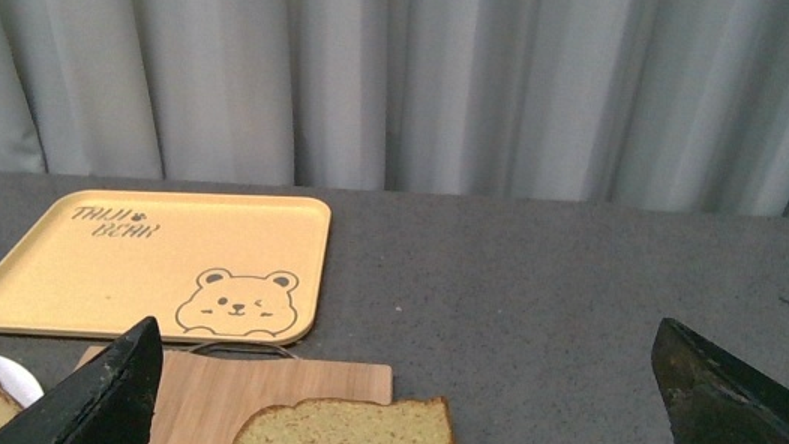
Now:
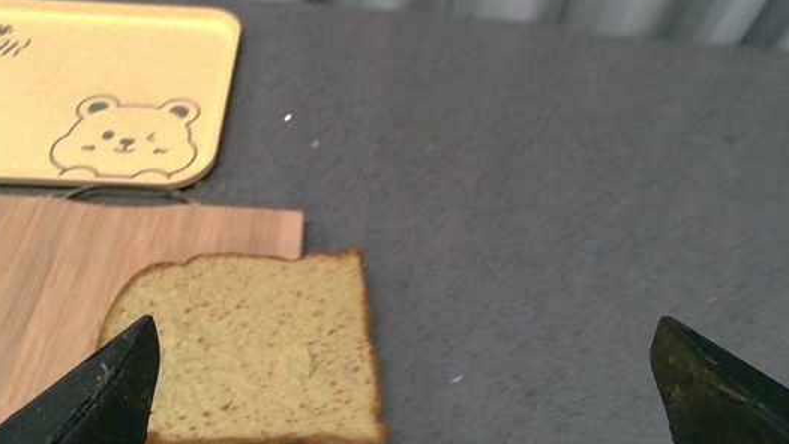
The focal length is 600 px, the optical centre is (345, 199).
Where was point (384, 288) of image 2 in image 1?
[467, 436]
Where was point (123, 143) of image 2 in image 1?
[235, 307]
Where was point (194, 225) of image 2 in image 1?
[298, 375]
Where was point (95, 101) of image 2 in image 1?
[211, 273]
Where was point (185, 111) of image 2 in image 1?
[286, 281]
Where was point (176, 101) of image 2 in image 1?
[278, 272]
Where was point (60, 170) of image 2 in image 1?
[184, 329]
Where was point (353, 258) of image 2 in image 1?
[439, 404]
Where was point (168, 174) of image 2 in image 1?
[274, 334]
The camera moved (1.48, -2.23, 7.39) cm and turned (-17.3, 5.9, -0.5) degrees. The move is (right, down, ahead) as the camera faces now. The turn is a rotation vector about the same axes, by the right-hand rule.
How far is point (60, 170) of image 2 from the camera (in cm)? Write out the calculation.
In image 1: (184, 329)
Lens distortion: small
With the camera's turn undone = (184, 329) rotated by (17.3, -5.9, 0.5) degrees = (119, 145)
Disparity in x = 119 - 60 = 59 px
Pixels from centre = 119 - 345 = -226 px
Depth = (focal length * move right - pixels from centre * move ahead) / disparity = (600 * 1.48 - (-226) * 7.39) / 59 = (888 - (-1670.14)) / 59 = 2558.14 / 59 = 43.4 cm
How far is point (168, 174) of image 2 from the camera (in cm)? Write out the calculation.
In image 1: (274, 334)
Lens distortion: small
With the camera's turn undone = (274, 334) rotated by (17.3, -5.9, 0.5) degrees = (212, 150)
Disparity in x = 212 - 168 = 44 px
Pixels from centre = 212 - 345 = -133 px
Depth = (focal length * move right - pixels from centre * move ahead) / disparity = (600 * 1.48 - (-133) * 7.39) / 44 = (888 - (-982.87)) / 44 = 1870.87 / 44 = 42.5 cm
